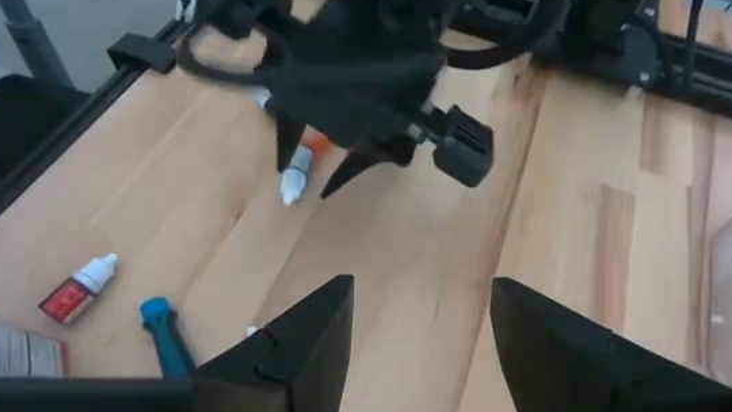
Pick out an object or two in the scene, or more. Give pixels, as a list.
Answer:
- white cap [298,171]

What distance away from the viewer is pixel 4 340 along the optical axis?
0.210 meters

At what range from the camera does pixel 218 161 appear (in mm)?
347

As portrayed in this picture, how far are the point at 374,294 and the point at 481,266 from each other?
80mm

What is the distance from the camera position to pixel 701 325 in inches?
11.42

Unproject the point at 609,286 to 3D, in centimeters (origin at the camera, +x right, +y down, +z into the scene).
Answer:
(17.5, 5.8, 30.3)

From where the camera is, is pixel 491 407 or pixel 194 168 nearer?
pixel 491 407

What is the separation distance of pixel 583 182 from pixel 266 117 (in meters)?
0.268

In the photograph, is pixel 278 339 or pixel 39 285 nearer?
pixel 278 339

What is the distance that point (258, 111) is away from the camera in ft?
1.232

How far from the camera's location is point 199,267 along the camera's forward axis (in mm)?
300

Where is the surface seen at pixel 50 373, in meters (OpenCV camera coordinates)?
(-0.168, 0.090, 0.241)

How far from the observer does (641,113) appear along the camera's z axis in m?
0.396

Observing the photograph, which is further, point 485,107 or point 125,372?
point 485,107

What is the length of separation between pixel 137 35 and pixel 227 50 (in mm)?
78

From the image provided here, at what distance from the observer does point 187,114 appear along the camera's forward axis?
1.218ft

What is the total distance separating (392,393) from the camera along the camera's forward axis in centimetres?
26.1

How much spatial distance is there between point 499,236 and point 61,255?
0.992 feet
